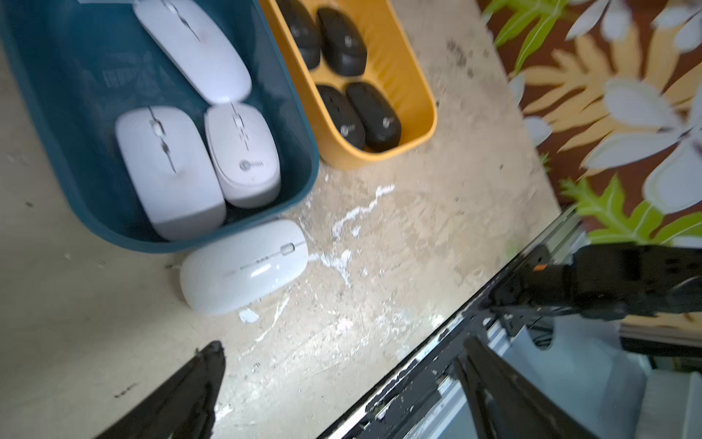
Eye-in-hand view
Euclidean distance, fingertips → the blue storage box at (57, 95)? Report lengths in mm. 260 millimetres
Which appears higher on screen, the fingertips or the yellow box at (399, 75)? the yellow box at (399, 75)
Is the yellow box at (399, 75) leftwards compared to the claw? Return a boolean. false
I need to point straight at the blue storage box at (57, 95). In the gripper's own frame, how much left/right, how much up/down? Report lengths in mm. left by 210 millimetres; up by 81 millimetres
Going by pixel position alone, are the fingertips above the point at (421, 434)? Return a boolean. true
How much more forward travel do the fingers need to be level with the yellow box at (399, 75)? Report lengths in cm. 31.9 centimetres
